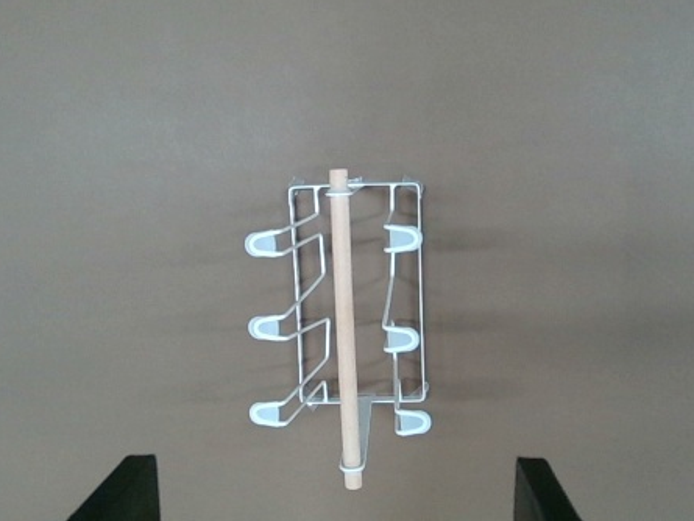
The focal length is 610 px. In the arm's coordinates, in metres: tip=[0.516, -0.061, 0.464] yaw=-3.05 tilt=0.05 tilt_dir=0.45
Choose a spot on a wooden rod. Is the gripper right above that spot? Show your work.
Wooden rod: pixel (340, 177)
Spot straight below the gripper: (385, 278)
Error right in the picture ≈ -0.025 m
Error up in the picture ≈ 0.098 m
Picture right, in the arm's axes = (cos(yaw), sin(yaw)) = (cos(-3.05), sin(-3.05)) = (-0.996, -0.091)
Picture up, in the arm's axes = (-sin(yaw), cos(yaw)) = (0.091, -0.996)
Move = error right · picture right + error up · picture up = -0.025 · (-0.996, -0.091) + 0.098 · (0.091, -0.996) = (0.034, -0.095) m
Target = tip + move = (0.516, -0.061) + (0.034, -0.095) = (0.550, -0.156) m
Length of the move = √(0.034² + (-0.095)²) = 0.101 m
Lined up (within 0.02 m)? 0.101 ≥ 0.02, so no
